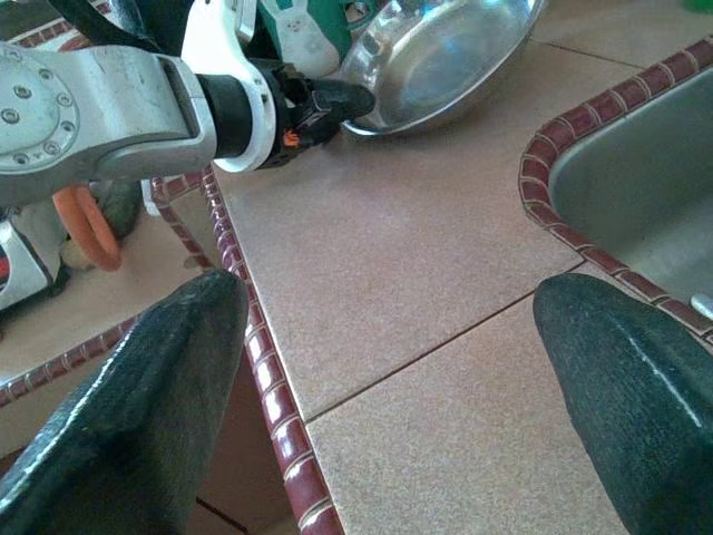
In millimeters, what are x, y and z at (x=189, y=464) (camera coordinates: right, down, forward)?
(-26, 31, 69)

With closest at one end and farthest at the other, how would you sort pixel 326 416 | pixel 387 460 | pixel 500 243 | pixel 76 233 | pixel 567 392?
1. pixel 567 392
2. pixel 387 460
3. pixel 326 416
4. pixel 500 243
5. pixel 76 233

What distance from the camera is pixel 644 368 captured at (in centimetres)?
6.4

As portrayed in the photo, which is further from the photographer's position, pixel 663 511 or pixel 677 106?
pixel 677 106

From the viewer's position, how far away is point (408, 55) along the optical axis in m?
0.35

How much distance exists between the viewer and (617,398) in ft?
0.23

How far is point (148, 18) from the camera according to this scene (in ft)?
1.38

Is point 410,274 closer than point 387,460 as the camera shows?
No

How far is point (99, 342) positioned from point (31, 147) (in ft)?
1.07

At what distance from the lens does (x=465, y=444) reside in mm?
161

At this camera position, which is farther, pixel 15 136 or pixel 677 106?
pixel 677 106

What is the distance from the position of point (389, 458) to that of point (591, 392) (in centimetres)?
10.6

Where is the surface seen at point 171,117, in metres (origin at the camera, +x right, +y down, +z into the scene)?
(-0.091, -0.072, 0.221)

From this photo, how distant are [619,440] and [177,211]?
0.39 metres

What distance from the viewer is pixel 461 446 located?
0.527 feet

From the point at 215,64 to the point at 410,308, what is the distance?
0.623 ft

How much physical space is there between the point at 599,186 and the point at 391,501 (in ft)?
0.80

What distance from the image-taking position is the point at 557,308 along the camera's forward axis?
0.293ft

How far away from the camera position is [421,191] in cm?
26.9

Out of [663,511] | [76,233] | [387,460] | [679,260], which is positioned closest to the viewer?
[663,511]

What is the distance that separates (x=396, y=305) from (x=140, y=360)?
15.9 cm

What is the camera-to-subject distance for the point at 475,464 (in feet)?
0.51

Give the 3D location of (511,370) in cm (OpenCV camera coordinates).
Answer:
(6.1, 4.2, 17.3)
